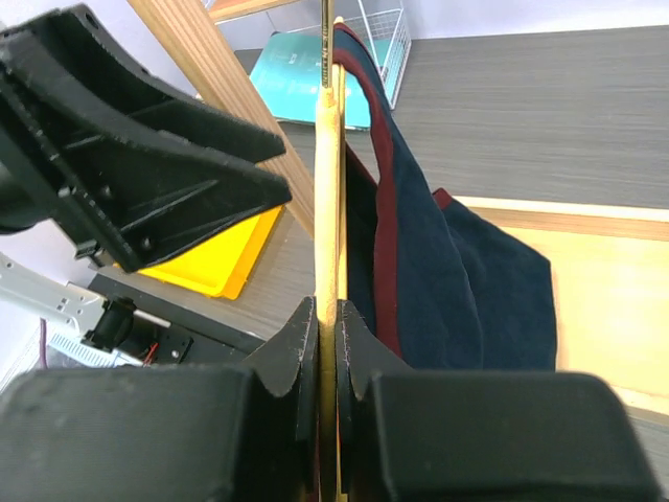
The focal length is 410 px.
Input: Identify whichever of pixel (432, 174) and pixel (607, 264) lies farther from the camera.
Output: pixel (432, 174)
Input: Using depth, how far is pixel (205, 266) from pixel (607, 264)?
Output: approx. 64.9 centimeters
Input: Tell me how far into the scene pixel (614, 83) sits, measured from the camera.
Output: approx. 64.9 centimeters
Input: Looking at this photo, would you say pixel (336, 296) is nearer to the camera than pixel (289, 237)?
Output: yep
